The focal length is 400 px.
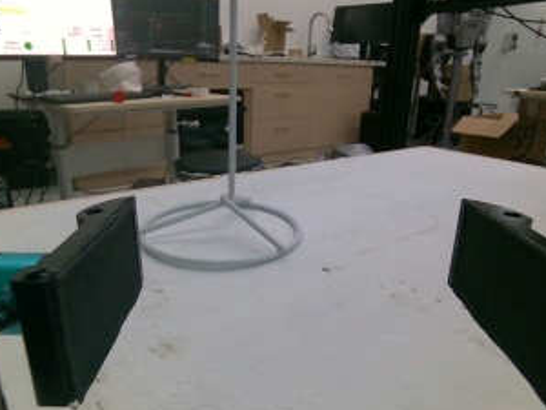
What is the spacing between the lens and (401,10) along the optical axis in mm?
1471

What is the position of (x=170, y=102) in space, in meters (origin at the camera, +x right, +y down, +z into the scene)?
(-0.409, -0.405, 1.547)

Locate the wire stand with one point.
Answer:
(222, 232)

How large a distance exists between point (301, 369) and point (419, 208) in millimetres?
273

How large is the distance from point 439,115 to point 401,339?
3.735 m

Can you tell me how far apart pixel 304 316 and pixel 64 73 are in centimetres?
192.2

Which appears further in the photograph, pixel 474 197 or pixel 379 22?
pixel 379 22

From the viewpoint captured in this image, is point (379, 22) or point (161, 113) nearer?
point (161, 113)

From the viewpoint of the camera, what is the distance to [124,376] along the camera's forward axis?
181 millimetres

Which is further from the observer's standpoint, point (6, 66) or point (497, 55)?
point (497, 55)

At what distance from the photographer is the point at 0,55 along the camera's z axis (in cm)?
138.2

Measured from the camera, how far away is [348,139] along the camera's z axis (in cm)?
367.5

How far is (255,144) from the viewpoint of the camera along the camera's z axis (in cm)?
314.2

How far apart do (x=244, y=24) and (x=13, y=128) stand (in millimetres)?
1894

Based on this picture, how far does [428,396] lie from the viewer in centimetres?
17.9

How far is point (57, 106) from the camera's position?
4.392 ft

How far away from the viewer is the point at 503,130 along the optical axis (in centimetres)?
210.8

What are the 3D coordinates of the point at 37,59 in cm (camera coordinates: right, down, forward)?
(-91.4, -56.5, 147.8)
